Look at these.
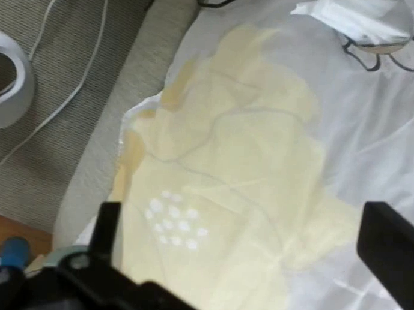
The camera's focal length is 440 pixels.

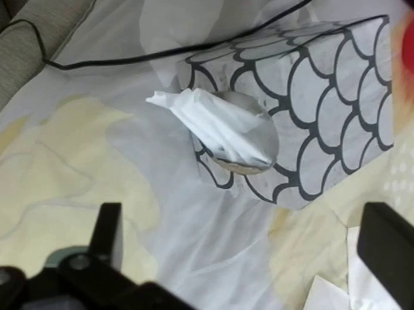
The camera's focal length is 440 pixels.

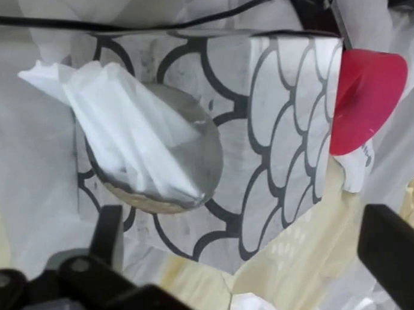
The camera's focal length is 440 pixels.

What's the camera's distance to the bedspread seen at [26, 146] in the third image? around 0.236 metres
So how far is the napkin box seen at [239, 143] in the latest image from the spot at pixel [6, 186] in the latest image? around 0.128 metres
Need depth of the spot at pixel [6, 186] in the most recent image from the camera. around 0.228 metres
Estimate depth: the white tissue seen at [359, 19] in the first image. around 0.402 metres
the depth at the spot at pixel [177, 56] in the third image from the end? around 0.663 metres
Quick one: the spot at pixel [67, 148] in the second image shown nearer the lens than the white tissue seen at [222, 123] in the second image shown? nope
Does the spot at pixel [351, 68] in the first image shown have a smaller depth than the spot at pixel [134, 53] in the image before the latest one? nope
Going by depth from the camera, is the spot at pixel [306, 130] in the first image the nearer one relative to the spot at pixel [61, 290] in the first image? nope
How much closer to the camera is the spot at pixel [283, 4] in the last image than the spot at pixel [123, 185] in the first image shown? 0.221 metres
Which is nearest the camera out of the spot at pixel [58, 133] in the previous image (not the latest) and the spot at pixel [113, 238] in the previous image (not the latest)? the spot at pixel [113, 238] in the previous image (not the latest)
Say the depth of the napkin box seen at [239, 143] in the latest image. around 0.201 metres
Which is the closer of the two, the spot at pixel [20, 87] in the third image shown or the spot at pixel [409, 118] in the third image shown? the spot at pixel [20, 87] in the third image shown
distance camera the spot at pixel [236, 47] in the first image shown around 0.510 metres
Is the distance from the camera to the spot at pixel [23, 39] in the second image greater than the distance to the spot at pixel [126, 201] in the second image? yep
